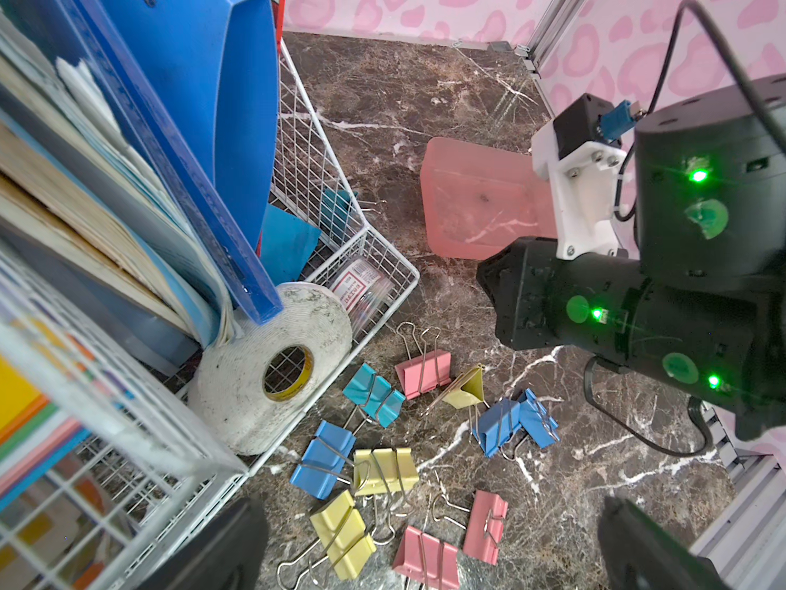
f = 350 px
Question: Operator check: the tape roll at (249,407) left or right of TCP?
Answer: left

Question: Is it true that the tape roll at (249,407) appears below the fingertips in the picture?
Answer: no

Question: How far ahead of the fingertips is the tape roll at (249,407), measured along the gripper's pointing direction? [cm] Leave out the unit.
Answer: 11.6

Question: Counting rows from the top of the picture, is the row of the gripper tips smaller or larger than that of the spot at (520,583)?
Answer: smaller

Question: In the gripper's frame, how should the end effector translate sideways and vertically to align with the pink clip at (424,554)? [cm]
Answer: left by 0.6 and down by 21.0

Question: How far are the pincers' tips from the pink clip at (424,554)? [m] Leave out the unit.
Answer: 0.240

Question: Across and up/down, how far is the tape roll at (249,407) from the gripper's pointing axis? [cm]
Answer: left by 11.8 and down by 6.5

